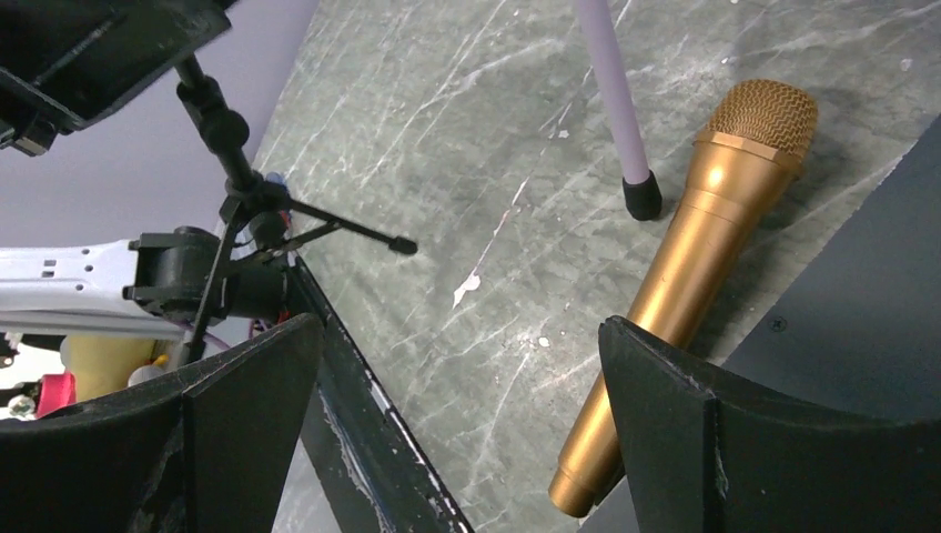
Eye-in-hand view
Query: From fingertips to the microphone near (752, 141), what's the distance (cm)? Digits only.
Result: 15.2
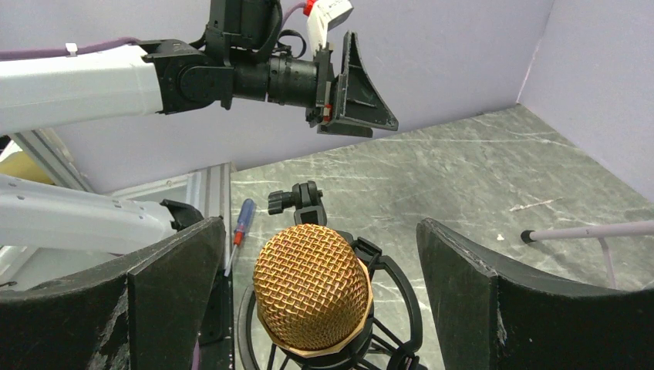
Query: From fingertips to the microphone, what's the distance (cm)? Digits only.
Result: 3.6
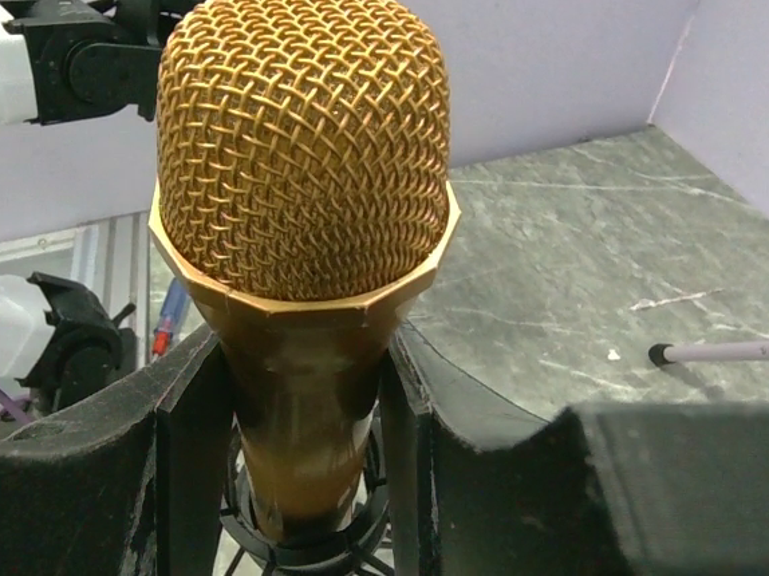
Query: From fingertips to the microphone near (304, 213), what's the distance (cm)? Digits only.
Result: 7.5
